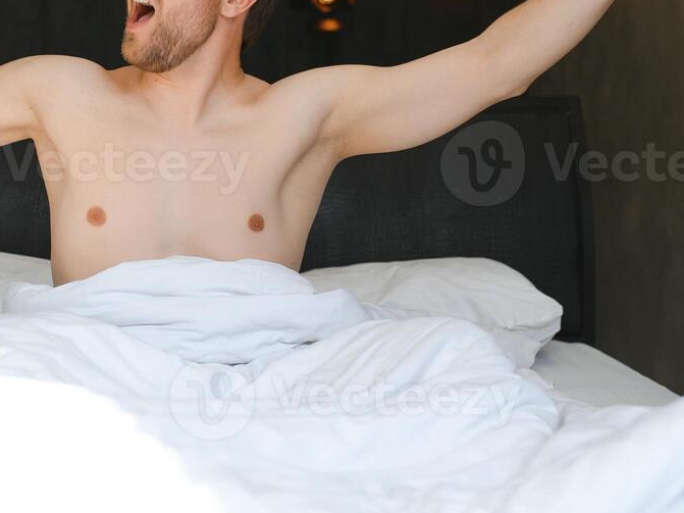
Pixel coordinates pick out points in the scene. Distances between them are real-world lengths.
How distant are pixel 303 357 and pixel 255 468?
0.33m

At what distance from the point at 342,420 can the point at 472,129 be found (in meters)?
1.70

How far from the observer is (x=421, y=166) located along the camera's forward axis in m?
2.74

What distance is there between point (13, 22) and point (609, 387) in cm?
347

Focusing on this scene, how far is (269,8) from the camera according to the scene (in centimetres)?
194

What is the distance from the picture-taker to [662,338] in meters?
3.95

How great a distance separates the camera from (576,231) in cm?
277

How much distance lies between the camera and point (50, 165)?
5.99ft

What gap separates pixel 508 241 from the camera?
9.00ft

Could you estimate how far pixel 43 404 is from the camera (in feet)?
3.42

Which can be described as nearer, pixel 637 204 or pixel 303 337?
pixel 303 337

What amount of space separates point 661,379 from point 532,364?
1818 mm

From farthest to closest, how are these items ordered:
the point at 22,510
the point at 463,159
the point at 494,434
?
the point at 463,159 → the point at 494,434 → the point at 22,510

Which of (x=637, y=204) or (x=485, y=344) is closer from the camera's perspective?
(x=485, y=344)

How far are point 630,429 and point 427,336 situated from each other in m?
0.35

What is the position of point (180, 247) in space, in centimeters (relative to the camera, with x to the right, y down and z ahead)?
(-23, -1, 176)

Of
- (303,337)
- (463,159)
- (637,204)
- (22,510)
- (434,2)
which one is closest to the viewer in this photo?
(22,510)

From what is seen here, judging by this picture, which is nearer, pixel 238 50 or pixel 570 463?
pixel 570 463

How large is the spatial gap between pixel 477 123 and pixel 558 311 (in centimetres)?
65

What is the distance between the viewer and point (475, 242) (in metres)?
2.73

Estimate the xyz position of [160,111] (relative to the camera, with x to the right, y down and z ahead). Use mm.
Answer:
(-267, -213, 1829)

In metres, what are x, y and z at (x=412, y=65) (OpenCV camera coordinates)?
(0.10, -0.27, 1.79)

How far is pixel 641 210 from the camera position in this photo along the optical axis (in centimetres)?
412
